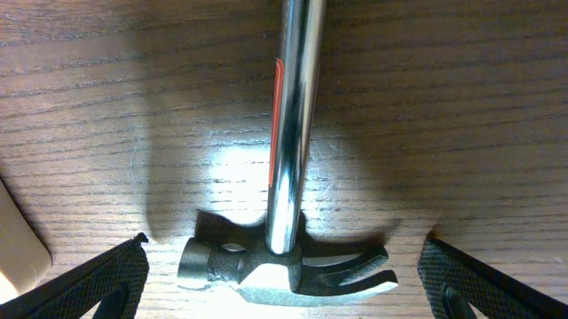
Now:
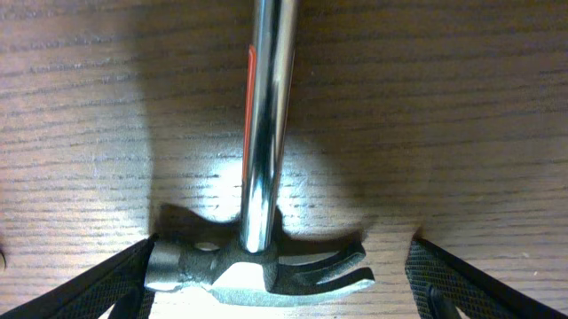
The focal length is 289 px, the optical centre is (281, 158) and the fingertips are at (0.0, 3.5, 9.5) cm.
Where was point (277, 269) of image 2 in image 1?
[302, 270]
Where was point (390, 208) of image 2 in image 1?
[416, 212]
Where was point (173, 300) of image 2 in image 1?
[203, 298]
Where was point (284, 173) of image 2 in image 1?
[310, 178]
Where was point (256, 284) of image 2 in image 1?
[281, 285]
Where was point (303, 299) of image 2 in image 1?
[326, 299]
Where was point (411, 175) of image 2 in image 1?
[437, 180]
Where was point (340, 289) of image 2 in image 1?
[363, 291]
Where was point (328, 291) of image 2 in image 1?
[352, 293]
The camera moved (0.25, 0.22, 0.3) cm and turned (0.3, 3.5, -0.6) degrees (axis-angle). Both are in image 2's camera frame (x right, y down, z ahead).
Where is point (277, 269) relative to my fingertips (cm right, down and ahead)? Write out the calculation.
Match in image 1: (302, 270)
Lens distortion: small
With the camera's turn undone = (302, 270) rotated by (-0.3, -3.5, 0.6) degrees = (283, 272)
Disparity in x = 283 − 277 = 6 px, too small to triangulate
Depth ≈ 9.2 cm
Right of the camera = (x − centre x) × depth ÷ focal length = (277 − 281) × 9.2 ÷ 289 = -0.1 cm
Down from the camera = (y − centre y) × depth ÷ focal length = (269 − 158) × 9.2 ÷ 289 = 3.5 cm
Offset = (right, down, depth) − fingertips = (-0.1, 3.5, 9.2) − (0.0, 3.5, 9.5) = (-0.1, 0.0, -0.3) cm
Between the fingers? yes
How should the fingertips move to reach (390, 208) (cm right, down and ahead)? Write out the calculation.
Match in image 1: (416, 212)
Lens distortion: small
With the camera's turn undone = (416, 212) rotated by (-0.3, -3.5, 0.6) degrees = (395, 213)
Disparity in x = 395 − 390 = 5 px, too small to triangulate
Depth ≈ 8.9 cm
Right of the camera = (x − centre x) × depth ÷ focal length = (390 − 281) × 8.9 ÷ 289 = 3.4 cm
Down from the camera = (y − centre y) × depth ÷ focal length = (208 − 158) × 8.9 ÷ 289 = 1.5 cm
Offset = (right, down, depth) − fingertips = (3.4, 1.5, 8.9) − (0.0, 3.5, 9.5) = (3.4, -2.0, -0.6) cm
Between the fingers? no
